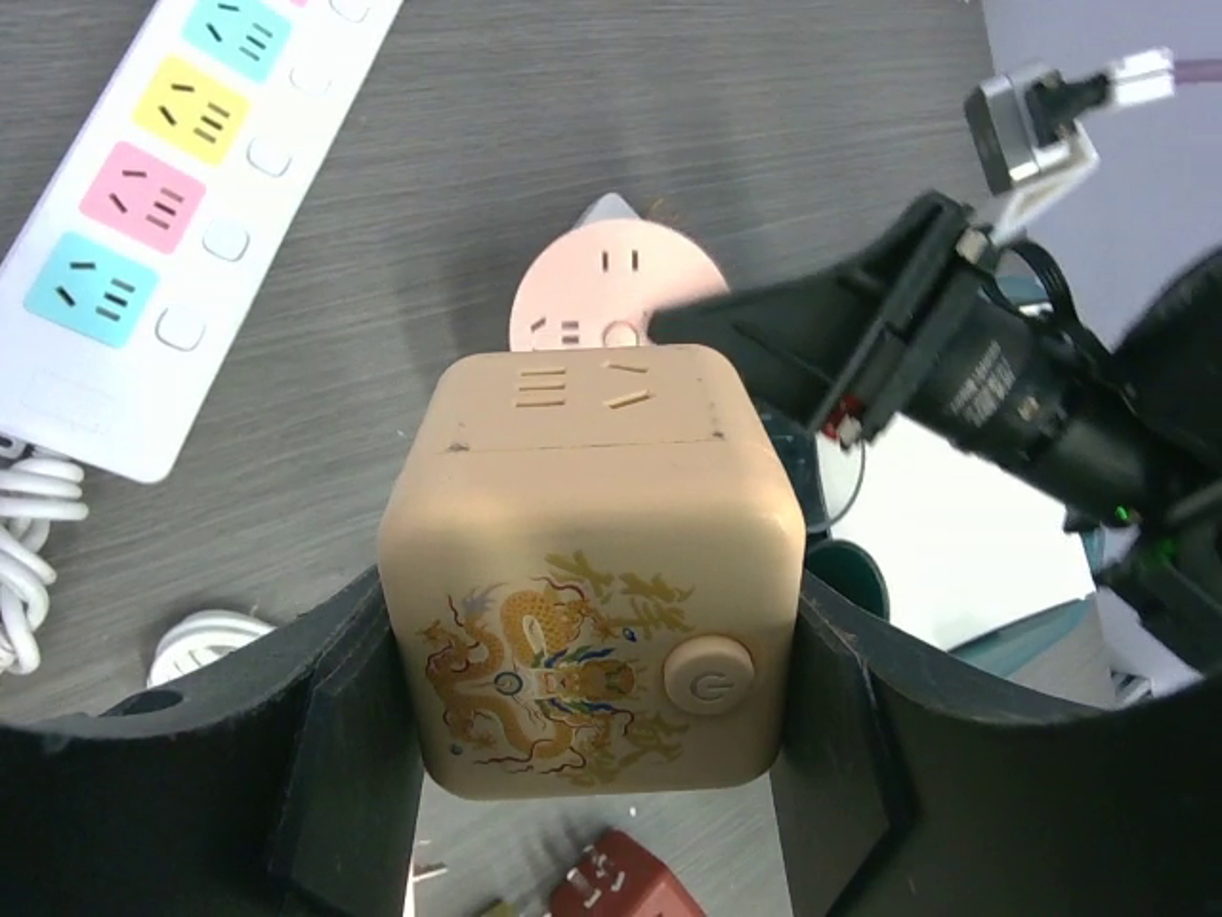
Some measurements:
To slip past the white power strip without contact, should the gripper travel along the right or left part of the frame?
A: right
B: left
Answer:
A
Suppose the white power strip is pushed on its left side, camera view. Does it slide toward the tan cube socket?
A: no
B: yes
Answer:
B
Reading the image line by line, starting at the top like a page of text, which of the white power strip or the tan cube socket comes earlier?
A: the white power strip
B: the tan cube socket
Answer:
A
